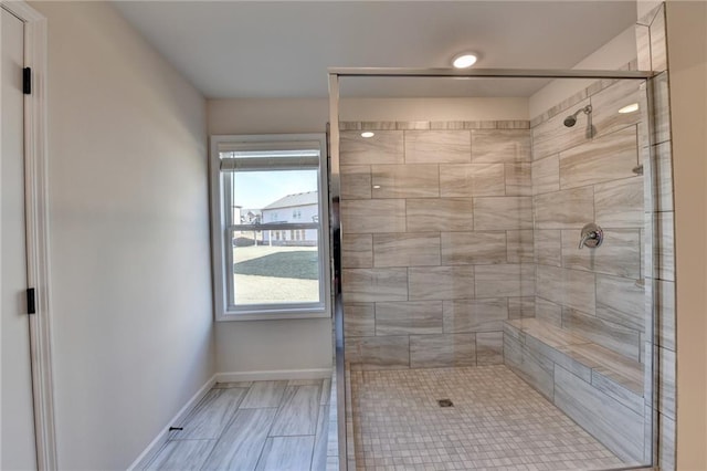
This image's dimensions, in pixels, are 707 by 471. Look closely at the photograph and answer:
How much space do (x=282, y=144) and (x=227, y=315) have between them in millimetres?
1533

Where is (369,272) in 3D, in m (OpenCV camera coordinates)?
(0.13, 0.30, 2.55)

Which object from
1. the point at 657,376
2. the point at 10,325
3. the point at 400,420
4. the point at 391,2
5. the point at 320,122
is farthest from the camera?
the point at 320,122

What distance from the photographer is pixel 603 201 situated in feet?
6.53

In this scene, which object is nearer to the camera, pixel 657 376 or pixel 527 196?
pixel 657 376

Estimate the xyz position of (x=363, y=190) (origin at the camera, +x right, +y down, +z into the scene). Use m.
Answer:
(0.08, -0.36, 2.51)

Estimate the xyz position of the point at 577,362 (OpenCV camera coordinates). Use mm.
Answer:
(1302, 736, 1834)

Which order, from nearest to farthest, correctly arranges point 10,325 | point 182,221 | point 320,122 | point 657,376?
point 10,325
point 657,376
point 182,221
point 320,122

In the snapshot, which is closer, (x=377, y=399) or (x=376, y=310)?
(x=377, y=399)

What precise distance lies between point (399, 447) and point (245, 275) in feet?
5.91

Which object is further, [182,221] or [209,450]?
[182,221]

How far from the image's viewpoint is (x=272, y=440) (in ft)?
6.38

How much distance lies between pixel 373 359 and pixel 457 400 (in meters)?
0.70

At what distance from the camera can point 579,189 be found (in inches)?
85.4

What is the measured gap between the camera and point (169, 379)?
6.61 feet

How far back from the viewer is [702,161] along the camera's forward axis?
1.26 metres

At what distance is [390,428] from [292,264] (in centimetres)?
150

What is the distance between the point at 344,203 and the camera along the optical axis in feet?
8.16

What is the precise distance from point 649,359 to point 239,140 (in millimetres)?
2929

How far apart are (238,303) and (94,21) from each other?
2065mm

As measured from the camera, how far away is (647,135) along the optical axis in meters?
1.37

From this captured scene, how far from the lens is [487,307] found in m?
2.57

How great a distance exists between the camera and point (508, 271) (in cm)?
258
